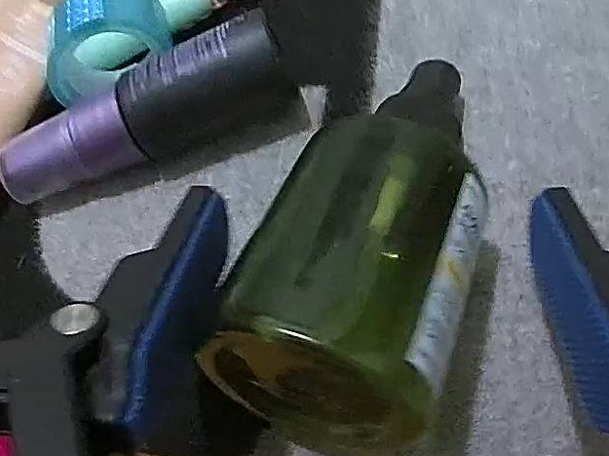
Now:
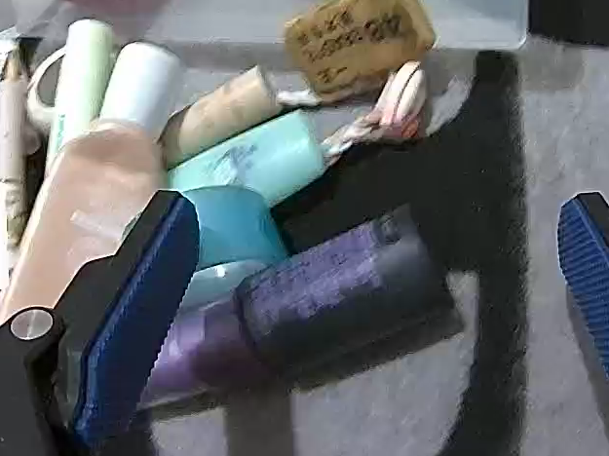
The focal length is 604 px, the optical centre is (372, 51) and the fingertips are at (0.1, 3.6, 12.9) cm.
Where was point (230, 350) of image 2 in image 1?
[109, 132]
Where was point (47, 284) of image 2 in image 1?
out of view
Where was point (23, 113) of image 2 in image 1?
out of view
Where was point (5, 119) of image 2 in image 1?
out of view
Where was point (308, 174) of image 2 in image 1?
[197, 13]
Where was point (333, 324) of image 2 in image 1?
[192, 96]
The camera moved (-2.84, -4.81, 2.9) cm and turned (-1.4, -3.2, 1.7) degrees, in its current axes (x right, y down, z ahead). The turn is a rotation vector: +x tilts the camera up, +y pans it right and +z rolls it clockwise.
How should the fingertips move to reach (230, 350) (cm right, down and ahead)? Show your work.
Match in image 1: (109, 132)
Lens distortion: too large to triangulate
Estimated depth: about 11.6 cm
Right of the camera: about -3.1 cm
Down from the camera: about 6.4 cm
Offset = (right, down, depth) - fingertips = (-3.1, 6.4, 11.6) - (0.1, 3.6, 12.9) = (-3.2, 2.8, -1.3) cm
Would the fingertips close on that exact spot? no
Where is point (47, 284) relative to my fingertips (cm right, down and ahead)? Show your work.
Match in image 1: out of view, so can't triangulate
Estimated depth: about 12.7 cm
Right of the camera: about -8.1 cm
Down from the camera: about 5.8 cm
Offset = (right, down, depth) - fingertips = (-8.1, 5.8, 12.7) - (0.1, 3.6, 12.9) = (-8.2, 2.2, -0.2) cm
Would the fingertips close on that exact spot? no
